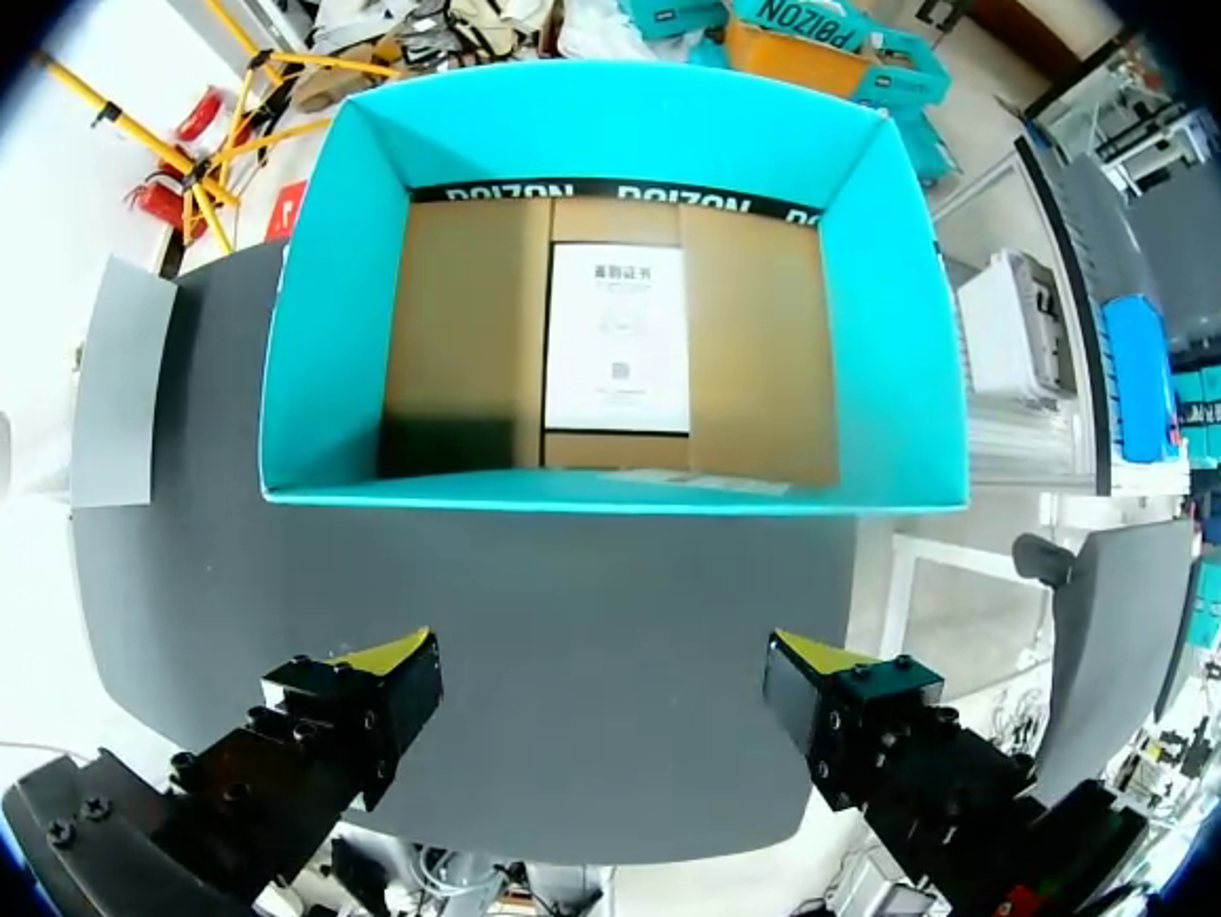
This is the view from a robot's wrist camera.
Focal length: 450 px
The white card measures 113 mm across.
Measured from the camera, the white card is 347 mm away.
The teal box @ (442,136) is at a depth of 250 mm.
